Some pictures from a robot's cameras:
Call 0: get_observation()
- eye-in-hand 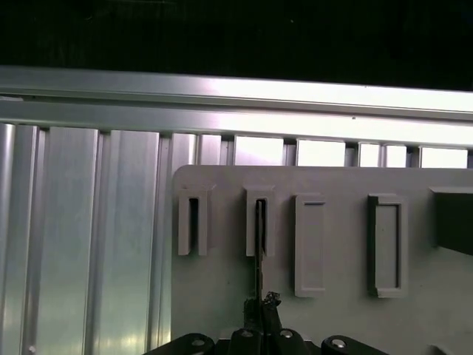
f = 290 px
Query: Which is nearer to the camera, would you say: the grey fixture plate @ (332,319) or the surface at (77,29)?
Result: grey fixture plate @ (332,319)
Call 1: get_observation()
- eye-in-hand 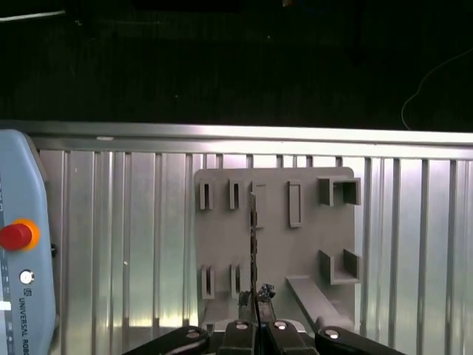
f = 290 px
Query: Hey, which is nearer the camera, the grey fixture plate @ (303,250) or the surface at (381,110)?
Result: grey fixture plate @ (303,250)
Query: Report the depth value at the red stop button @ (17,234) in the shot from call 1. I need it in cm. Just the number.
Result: 31.5
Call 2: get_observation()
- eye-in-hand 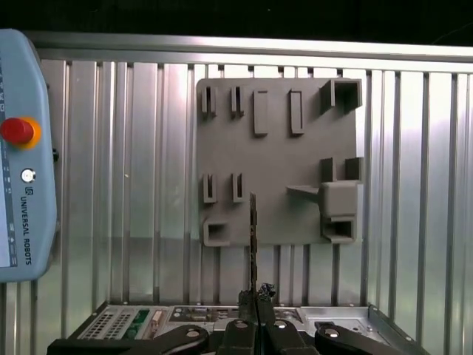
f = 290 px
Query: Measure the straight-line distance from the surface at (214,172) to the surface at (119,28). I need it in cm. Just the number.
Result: 103.7
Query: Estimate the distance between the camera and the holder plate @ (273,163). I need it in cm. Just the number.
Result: 37.8
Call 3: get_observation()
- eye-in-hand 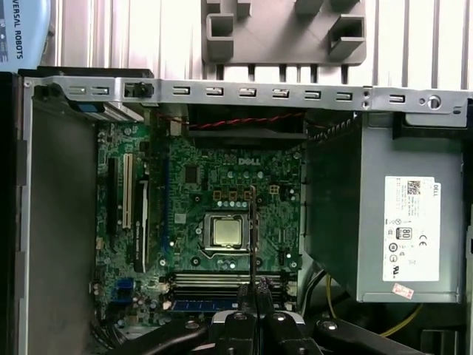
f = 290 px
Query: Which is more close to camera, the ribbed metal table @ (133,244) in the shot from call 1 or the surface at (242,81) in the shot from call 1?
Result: ribbed metal table @ (133,244) in the shot from call 1
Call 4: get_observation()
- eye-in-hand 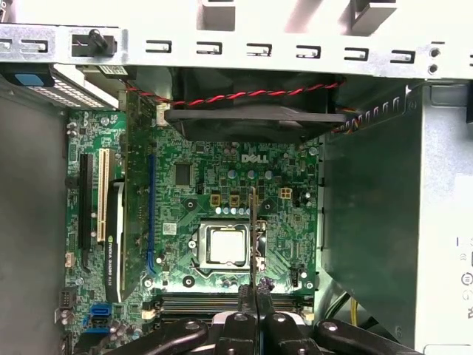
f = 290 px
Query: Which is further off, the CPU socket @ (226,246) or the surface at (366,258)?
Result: CPU socket @ (226,246)
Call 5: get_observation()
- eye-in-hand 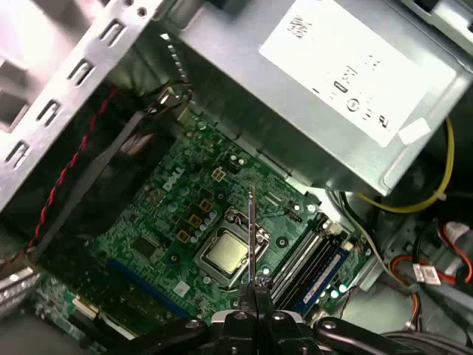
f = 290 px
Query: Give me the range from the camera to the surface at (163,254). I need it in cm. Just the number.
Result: 28.4
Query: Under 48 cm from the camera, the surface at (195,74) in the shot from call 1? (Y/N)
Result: N
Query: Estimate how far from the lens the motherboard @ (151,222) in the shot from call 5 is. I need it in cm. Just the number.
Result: 28.3
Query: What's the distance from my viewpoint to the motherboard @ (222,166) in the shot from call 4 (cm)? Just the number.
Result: 28.6
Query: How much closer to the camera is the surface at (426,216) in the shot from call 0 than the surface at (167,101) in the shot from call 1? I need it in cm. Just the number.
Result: 95.3
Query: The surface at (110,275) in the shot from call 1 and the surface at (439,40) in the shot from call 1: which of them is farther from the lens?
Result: surface at (439,40) in the shot from call 1
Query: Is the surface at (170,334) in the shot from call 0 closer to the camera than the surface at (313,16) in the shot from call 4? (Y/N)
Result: Y
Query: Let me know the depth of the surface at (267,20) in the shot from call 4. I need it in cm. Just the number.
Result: 29.4
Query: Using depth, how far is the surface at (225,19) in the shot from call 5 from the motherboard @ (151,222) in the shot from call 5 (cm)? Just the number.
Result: 20.0
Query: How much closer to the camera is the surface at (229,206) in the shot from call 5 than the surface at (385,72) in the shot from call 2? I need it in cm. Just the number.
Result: 10.5
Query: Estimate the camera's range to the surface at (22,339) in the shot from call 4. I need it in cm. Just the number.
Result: 22.7
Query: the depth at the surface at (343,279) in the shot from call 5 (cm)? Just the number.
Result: 28.9
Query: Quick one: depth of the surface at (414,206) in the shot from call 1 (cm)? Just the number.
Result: 39.1
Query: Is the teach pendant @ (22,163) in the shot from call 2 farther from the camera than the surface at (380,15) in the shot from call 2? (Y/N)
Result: N
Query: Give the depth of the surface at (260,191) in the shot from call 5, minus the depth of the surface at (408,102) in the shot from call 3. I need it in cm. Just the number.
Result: 8.5
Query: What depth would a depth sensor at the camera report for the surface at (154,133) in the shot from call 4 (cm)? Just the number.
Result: 28.4
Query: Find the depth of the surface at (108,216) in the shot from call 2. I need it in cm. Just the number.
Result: 37.9
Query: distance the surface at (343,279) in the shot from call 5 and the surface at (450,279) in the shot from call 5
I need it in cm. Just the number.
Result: 8.9
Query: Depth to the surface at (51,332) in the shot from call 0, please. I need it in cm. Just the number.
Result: 18.3
